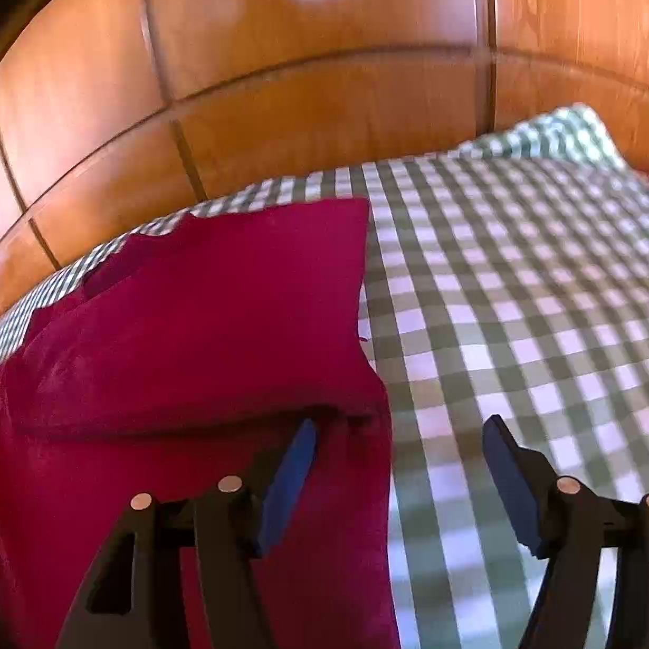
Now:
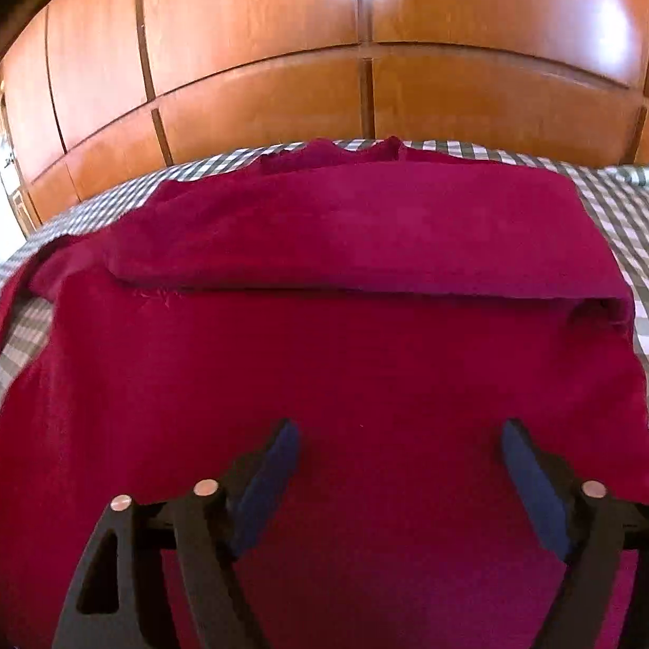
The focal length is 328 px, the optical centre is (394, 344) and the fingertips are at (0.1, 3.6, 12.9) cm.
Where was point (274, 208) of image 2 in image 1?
[78, 347]
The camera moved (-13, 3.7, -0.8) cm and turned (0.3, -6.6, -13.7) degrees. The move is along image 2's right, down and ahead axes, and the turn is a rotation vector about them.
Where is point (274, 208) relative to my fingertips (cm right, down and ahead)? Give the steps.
In image 1: (78, 347)
Lens distortion: too large to triangulate
Depth by eye: about 18.9 cm
Right of the camera: about -7.8 cm
Down from the camera: about -8.8 cm
From the fingertips = (right, down, depth) - fingertips = (-7.8, -8.8, 18.9) - (0.1, 3.6, 12.9) = (-7.9, -12.4, 6.0) cm
Would the fingertips close on that exact spot? no
